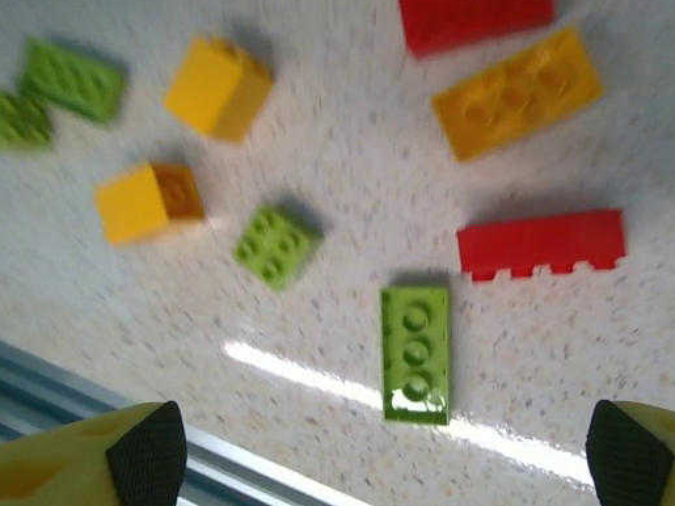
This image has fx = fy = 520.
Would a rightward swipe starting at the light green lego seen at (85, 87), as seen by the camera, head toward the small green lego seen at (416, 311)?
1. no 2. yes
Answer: 2
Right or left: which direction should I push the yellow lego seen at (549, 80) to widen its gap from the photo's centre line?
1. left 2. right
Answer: 2
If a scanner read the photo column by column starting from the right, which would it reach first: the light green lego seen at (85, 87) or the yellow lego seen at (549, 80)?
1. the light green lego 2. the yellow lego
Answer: 2
